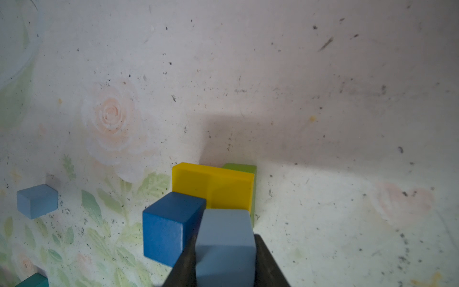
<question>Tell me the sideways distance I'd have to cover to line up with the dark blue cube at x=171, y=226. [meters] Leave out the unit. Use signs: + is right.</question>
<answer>-0.029</answer>
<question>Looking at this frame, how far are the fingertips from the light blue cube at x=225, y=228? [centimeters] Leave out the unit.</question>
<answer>1.7</answer>
